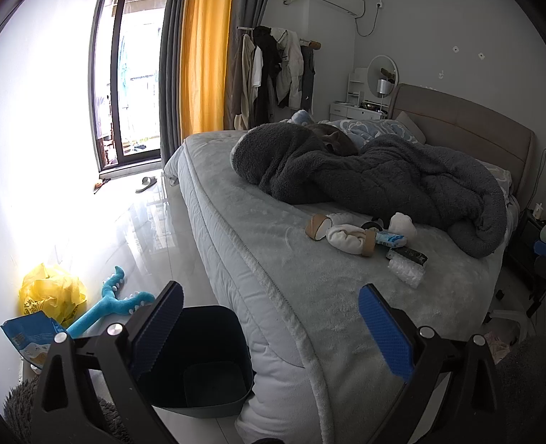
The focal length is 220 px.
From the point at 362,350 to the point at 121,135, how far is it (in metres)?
2.503

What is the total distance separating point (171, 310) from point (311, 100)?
7.455 feet

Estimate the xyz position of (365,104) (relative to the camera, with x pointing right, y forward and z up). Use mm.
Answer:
(1070, 2116, 1353)

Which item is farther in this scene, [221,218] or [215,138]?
[215,138]

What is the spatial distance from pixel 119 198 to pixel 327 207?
1.586 metres

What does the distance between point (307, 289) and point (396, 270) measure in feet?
0.465

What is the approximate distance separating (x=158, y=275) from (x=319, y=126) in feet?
2.925

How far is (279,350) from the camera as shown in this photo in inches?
9.90

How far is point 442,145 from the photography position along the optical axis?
4.554ft

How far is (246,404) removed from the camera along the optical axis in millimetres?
273

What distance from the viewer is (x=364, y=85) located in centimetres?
213.0

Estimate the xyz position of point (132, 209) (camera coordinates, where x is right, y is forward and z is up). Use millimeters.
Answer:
(-943, 1267, 81)

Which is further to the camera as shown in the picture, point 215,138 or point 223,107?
point 223,107

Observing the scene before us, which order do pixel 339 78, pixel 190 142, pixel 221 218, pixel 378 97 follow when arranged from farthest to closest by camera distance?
pixel 339 78 > pixel 378 97 > pixel 190 142 > pixel 221 218

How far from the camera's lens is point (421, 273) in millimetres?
266

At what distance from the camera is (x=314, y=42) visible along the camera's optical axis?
1733mm

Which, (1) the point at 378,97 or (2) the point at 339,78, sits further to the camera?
(2) the point at 339,78

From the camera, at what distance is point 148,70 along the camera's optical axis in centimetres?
153.2

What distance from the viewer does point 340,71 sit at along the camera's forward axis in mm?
2174

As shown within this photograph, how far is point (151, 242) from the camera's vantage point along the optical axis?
1013mm

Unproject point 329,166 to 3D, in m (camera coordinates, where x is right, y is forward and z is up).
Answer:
(0.125, 0.464, 0.123)

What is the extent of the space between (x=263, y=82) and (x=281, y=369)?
1.962 m

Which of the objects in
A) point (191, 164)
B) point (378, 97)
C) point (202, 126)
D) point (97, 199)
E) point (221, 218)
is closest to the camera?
point (221, 218)
